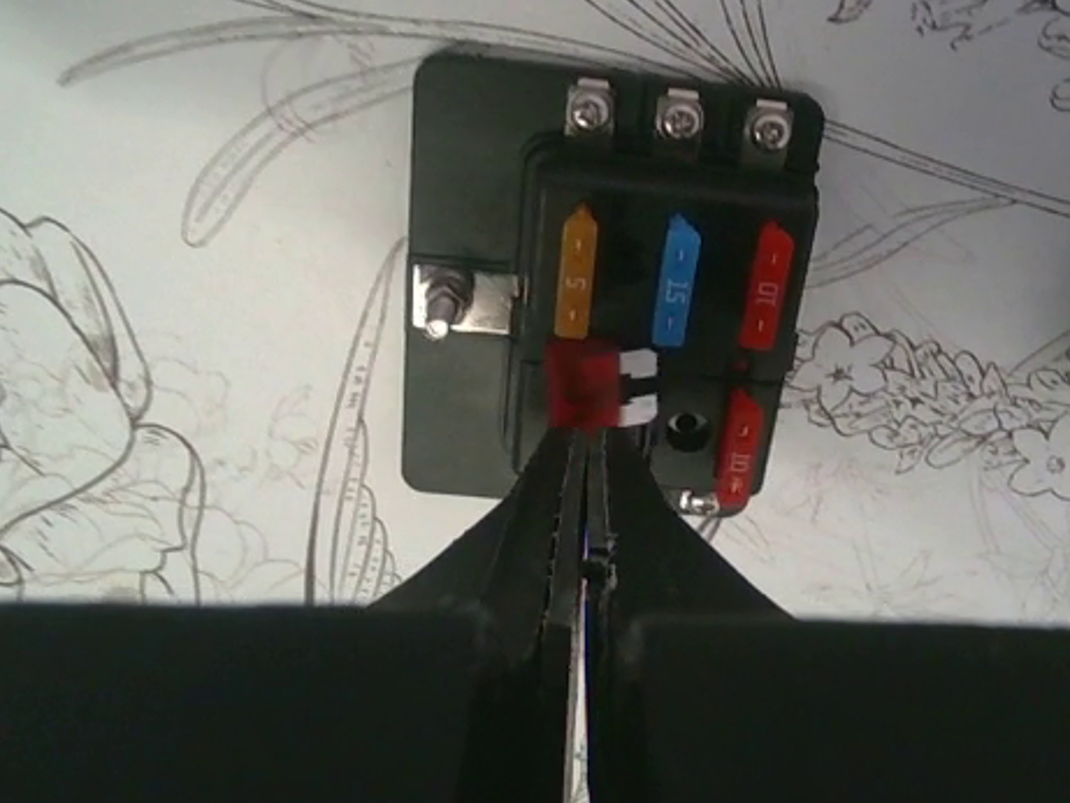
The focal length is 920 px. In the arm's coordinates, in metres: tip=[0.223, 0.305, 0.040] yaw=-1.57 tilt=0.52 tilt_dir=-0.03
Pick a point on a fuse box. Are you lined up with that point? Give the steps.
Fuse box: pixel (627, 212)
Spot straight below the gripper: (565, 371)
Gap right in the picture: about 0.011 m
Gap up in the picture: about 0.037 m
Picture right, in the arm's axes = (cos(yaw), sin(yaw)) = (cos(-1.57), sin(-1.57)) = (0.001, -1.000)
Picture up, in the arm's axes = (-sin(yaw), cos(yaw)) = (1.000, 0.001)
Move = gap right * picture right + gap up * picture up = 0.011 * (0.001, -1.000) + 0.037 * (1.000, 0.001) = (0.037, -0.011) m
Goal = tip + move = (0.223, 0.305) + (0.037, -0.011) = (0.260, 0.294) m
Length of the move = sqrt(0.037^2 + (-0.011)^2) = 0.039 m
Lined up (within 0.02 m)? 0.039 >= 0.02, so no
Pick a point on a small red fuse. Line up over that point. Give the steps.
Small red fuse: pixel (778, 247)
Spot straight below the gripper: (565, 371)
Gap right in the picture: about 0.035 m
Gap up in the picture: about 0.032 m
Picture right, in the arm's axes = (cos(yaw), sin(yaw)) = (cos(-1.57), sin(-1.57)) = (0.001, -1.000)
Picture up, in the arm's axes = (-sin(yaw), cos(yaw)) = (1.000, 0.001)
Move = gap right * picture right + gap up * picture up = 0.035 * (0.001, -1.000) + 0.032 * (1.000, 0.001) = (0.032, -0.035) m
Goal = tip + move = (0.223, 0.305) + (0.032, -0.035) = (0.255, 0.270) m
Length of the move = sqrt(0.032^2 + (-0.035)^2) = 0.047 m
Lined up to begin with (within 0.02 m)? 0.047 >= 0.02, so no
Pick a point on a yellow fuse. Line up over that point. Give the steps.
Yellow fuse: pixel (581, 235)
Spot straight below the gripper: (565, 371)
Gap right in the picture: about 0.003 m
Gap up in the picture: about 0.035 m
Picture right, in the arm's axes = (cos(yaw), sin(yaw)) = (cos(-1.57), sin(-1.57)) = (0.001, -1.000)
Picture up, in the arm's axes = (-sin(yaw), cos(yaw)) = (1.000, 0.001)
Move = gap right * picture right + gap up * picture up = 0.003 * (0.001, -1.000) + 0.035 * (1.000, 0.001) = (0.035, -0.003) m
Goal = tip + move = (0.223, 0.305) + (0.035, -0.003) = (0.258, 0.302) m
Length of the move = sqrt(0.035^2 + (-0.003)^2) = 0.035 m
Lined up to begin with (within 0.02 m)? 0.035 >= 0.02, so no
